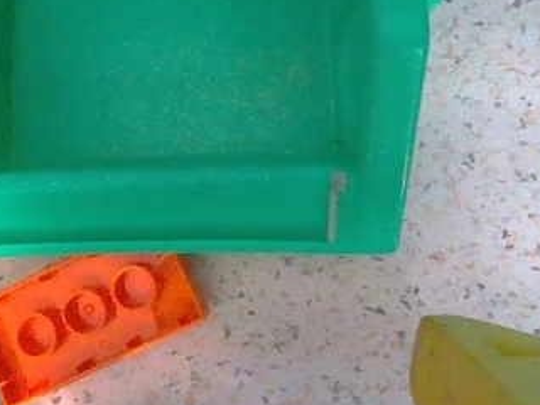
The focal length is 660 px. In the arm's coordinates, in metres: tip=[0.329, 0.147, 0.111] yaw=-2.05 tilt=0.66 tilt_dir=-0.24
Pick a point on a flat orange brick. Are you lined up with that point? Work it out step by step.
Flat orange brick: at (86, 323)
Spot straight below the gripper: (252, 287)
Offset right in the image ≈ -0.047 m
Offset up in the image ≈ -0.010 m
Image right, in the arm's axes = (cos(yaw), sin(yaw)) = (cos(-2.05), sin(-2.05)) = (-0.461, -0.887)
Image up, in the arm's axes = (-sin(yaw), cos(yaw)) = (0.887, -0.461)
Move = offset right × image right + offset up × image up = -0.047 × (-0.461, -0.887) + (-0.010) × (0.887, -0.461) = (0.013, 0.046) m
New position = tip + move = (0.329, 0.147) + (0.013, 0.046) = (0.342, 0.193) m
Distance to move = √(0.013² + 0.046²) = 0.048 m
Lined up (within 0.02 m)? 0.048 ≥ 0.02, so no
